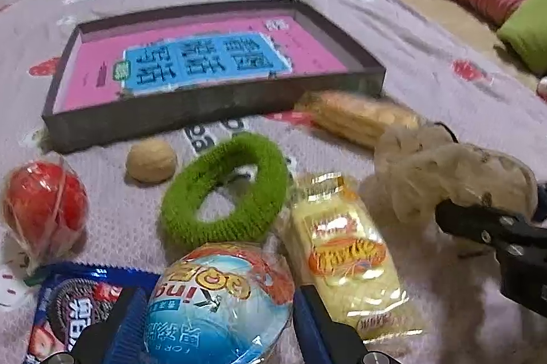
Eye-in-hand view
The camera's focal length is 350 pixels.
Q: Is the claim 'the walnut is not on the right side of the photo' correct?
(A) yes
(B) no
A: (A)
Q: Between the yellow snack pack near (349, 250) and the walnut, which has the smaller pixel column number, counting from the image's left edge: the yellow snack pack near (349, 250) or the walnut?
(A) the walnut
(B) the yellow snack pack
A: (A)
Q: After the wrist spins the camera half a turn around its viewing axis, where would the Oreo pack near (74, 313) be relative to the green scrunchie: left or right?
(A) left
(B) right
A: (B)
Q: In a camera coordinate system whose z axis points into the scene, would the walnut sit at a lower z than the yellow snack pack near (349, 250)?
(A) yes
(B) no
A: (B)
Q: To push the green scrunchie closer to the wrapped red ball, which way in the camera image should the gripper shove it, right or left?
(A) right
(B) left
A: (B)
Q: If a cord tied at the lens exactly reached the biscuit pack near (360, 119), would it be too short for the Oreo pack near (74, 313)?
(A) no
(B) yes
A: (A)
